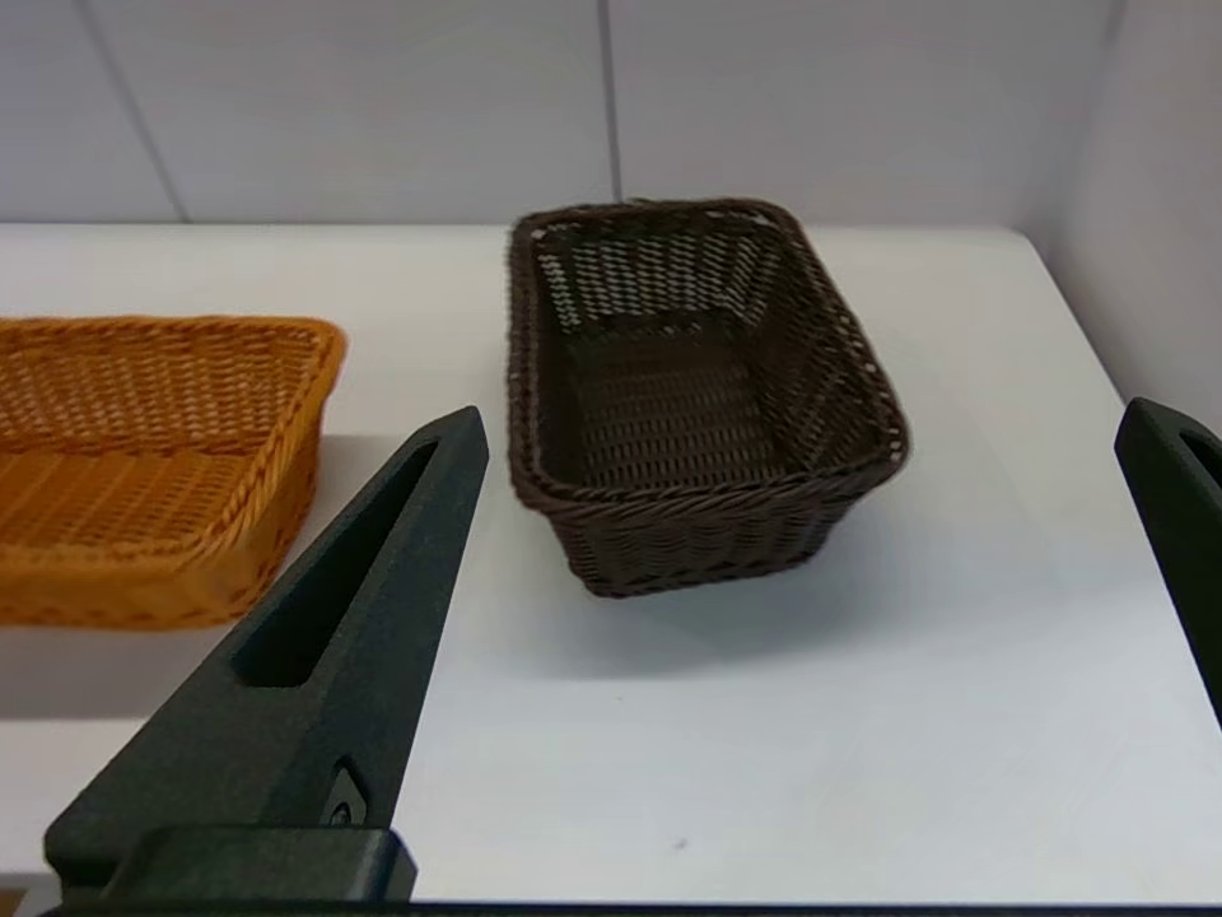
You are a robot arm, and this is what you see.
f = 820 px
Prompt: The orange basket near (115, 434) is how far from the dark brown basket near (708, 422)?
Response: about 14.8 inches

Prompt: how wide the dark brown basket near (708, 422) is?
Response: about 7.8 inches

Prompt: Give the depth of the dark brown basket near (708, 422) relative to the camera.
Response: about 21.7 inches

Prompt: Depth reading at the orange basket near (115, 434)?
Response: about 20.3 inches

